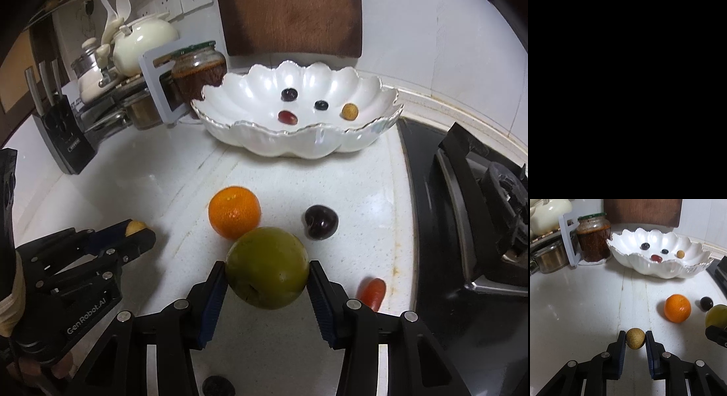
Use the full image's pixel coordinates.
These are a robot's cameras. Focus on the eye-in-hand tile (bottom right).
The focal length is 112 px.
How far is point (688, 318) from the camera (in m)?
0.181
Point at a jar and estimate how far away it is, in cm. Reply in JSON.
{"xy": [593, 238], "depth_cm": 24.2}
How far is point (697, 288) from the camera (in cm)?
23.5
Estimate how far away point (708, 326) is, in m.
0.127
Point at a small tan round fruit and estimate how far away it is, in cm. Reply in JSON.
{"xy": [635, 338], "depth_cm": 10.7}
